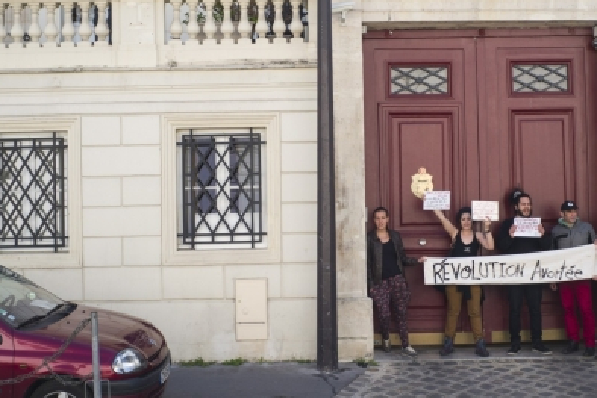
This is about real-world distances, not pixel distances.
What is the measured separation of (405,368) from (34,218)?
5.03 meters

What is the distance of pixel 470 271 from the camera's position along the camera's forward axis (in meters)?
10.5

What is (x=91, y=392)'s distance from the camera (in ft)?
24.5

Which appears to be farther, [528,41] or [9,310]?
[528,41]

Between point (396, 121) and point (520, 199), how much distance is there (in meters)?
1.88

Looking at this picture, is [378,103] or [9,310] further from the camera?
[378,103]

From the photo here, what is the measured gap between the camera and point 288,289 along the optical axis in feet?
35.0

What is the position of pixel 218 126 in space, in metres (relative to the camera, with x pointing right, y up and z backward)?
(-1.01, 0.93, -10.91)

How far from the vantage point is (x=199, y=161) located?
35.9ft

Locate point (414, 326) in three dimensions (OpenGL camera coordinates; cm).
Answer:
(151, -166, -1110)

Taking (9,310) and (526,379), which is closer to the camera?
(9,310)

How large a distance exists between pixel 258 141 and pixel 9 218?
3.30 m

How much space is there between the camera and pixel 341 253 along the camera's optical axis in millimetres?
10505

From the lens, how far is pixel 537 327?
35.2 feet

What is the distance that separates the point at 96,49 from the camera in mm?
10901

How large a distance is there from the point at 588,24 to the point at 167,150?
567 cm

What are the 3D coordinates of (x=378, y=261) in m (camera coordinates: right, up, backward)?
(0.99, -0.77, -10.60)

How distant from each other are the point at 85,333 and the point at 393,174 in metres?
4.82

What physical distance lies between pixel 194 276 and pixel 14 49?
12.1 feet

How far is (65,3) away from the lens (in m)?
11.0

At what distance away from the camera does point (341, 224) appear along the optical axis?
34.5 feet
